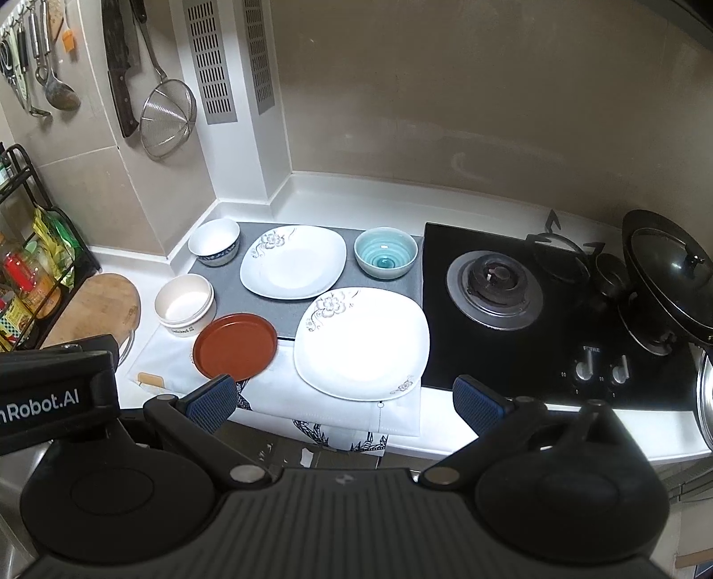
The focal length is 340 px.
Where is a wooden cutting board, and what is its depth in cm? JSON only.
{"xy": [107, 304], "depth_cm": 62.2}
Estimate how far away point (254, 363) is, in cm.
52.5
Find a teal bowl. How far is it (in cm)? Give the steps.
Position in the image: (384, 252)
Opposite edges: (354, 253), (417, 253)
Apparent size = 417 - 354 = 63 px
Physical size: about 12.2 cm
Distance = focal length * physical size / apparent size = 340 * 12.2 / 63 = 65.8 cm
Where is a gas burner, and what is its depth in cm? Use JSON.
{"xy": [491, 286], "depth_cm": 57.2}
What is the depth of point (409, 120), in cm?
65.8
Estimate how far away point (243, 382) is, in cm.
50.2
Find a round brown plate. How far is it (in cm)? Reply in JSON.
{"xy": [239, 344], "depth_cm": 54.9}
